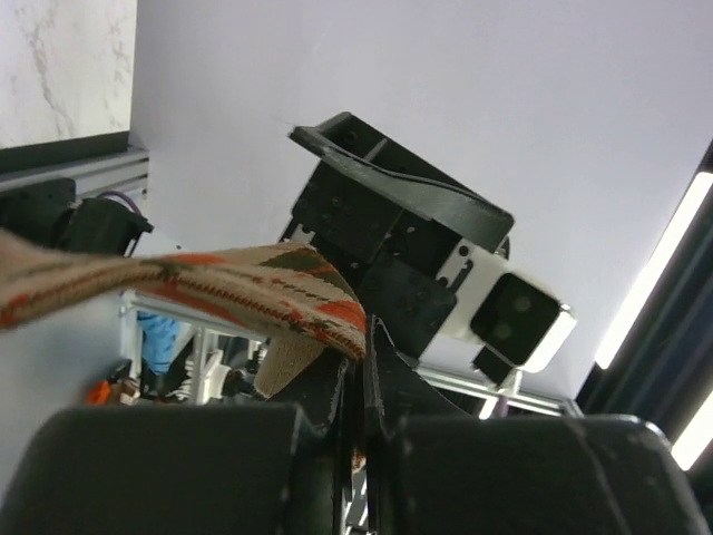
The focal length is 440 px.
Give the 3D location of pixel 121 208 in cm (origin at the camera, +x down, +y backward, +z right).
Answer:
(-6.7, -48.4, -26.9)

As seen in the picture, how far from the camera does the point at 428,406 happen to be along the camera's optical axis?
0.246 feet

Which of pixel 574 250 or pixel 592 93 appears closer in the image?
pixel 592 93

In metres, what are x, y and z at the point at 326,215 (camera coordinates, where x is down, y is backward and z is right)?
(-0.028, -0.227, -0.019)

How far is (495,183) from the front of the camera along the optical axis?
2.452ft

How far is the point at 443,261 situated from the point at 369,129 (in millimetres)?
81

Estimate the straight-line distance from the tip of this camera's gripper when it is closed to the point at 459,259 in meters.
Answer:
0.11

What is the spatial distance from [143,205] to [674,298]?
2414mm

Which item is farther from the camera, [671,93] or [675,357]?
[675,357]

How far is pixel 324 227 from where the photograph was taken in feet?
0.75

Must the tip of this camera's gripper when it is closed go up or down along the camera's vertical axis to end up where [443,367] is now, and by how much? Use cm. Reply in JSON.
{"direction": "down", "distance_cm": 18.2}

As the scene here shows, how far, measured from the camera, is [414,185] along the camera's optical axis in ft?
0.62

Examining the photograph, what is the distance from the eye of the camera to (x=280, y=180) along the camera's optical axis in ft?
2.55

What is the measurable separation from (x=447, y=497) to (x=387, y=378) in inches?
2.43

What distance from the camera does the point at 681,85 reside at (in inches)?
26.45

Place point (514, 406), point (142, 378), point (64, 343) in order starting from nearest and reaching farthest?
1. point (64, 343)
2. point (514, 406)
3. point (142, 378)

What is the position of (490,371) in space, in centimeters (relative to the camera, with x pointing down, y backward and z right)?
(5.7, -24.0, 7.1)

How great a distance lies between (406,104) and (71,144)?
0.49 m

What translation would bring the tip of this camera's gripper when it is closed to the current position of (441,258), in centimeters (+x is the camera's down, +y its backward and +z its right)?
(-2.5, -9.3, 4.5)

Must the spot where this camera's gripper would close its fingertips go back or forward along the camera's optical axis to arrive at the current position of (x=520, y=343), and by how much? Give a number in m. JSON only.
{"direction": "forward", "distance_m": 0.083}

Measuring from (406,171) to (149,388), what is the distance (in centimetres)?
101.8

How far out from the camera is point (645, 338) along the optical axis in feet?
7.52

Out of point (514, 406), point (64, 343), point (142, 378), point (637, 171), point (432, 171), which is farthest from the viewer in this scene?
point (142, 378)

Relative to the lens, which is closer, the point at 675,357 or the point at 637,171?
the point at 637,171

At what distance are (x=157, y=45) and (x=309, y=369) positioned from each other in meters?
0.79

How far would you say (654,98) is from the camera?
2.235ft

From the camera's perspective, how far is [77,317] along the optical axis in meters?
0.68
